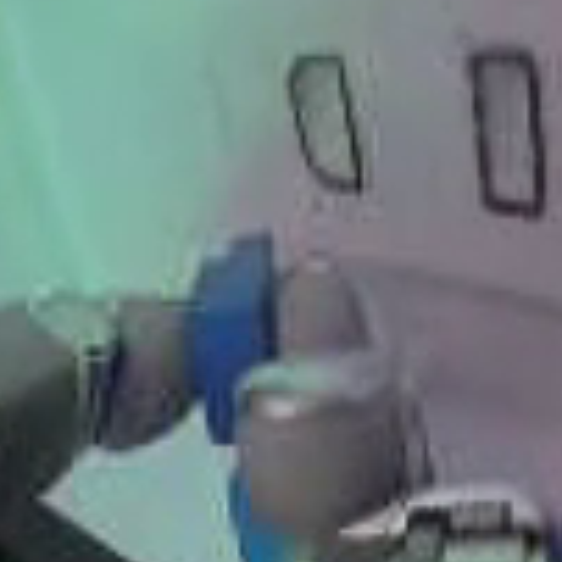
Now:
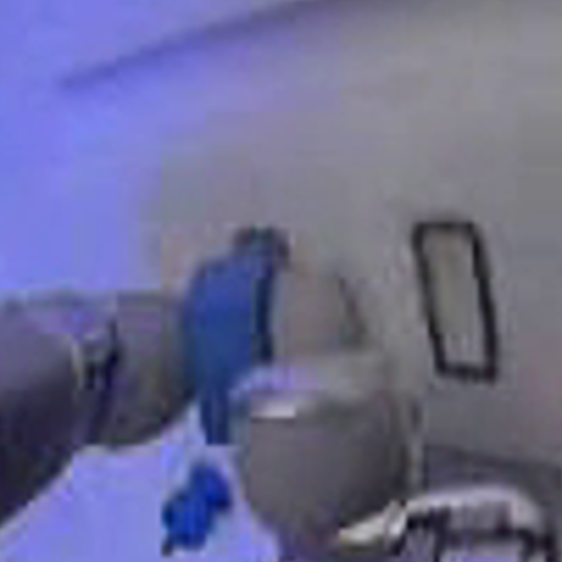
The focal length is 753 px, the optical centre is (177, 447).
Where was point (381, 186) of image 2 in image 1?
[442, 15]
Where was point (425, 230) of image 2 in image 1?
[482, 61]
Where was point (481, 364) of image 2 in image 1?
[529, 200]
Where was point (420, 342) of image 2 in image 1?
[469, 178]
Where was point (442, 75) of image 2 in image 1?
out of view
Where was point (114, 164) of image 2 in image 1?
out of view
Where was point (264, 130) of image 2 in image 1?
out of view
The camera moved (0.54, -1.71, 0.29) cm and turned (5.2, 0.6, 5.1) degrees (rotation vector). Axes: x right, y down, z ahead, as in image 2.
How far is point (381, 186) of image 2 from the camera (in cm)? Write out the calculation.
Match in image 1: (442, 15)
Lens distortion: too large to triangulate
Depth by eye ≈ 11.8 cm
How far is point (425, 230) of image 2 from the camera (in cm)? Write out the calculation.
Match in image 1: (482, 61)
Lens distortion: too large to triangulate
Depth by eye ≈ 11.7 cm
